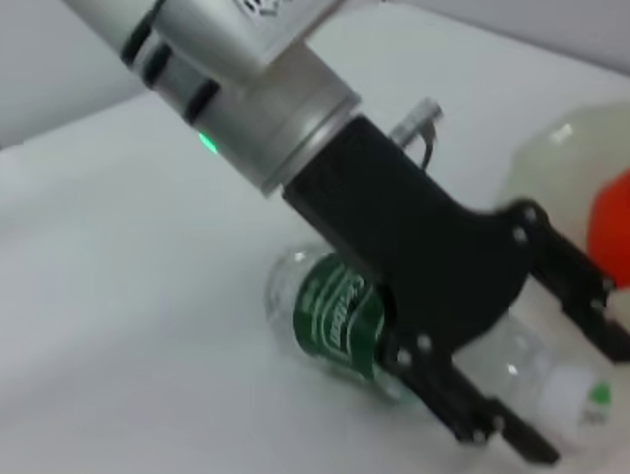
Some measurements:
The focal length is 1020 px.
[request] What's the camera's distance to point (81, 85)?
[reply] Approximately 93.2 cm
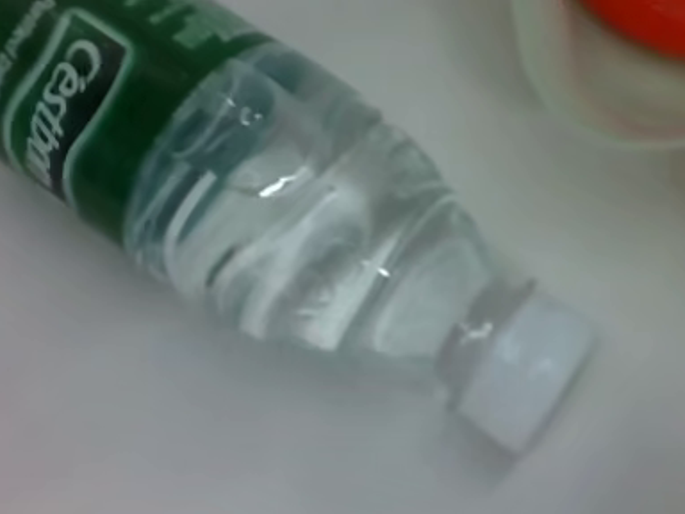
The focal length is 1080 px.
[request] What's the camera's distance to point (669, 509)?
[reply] Approximately 24.7 cm
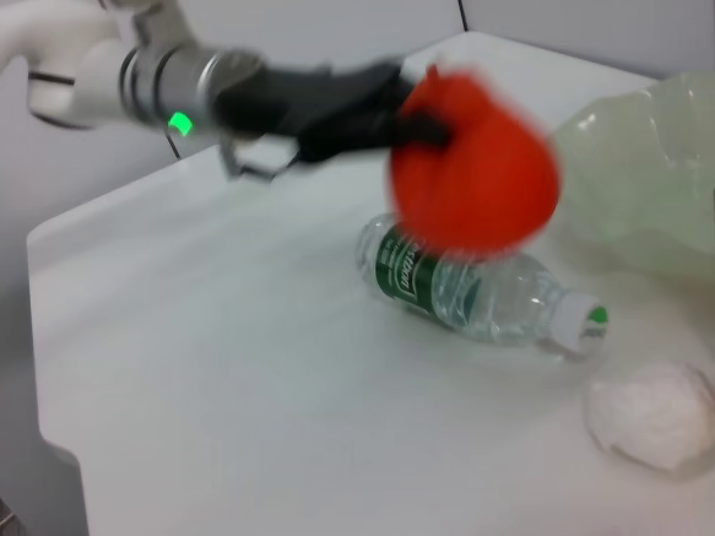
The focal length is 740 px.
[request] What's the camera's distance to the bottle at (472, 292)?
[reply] Approximately 44.0 cm
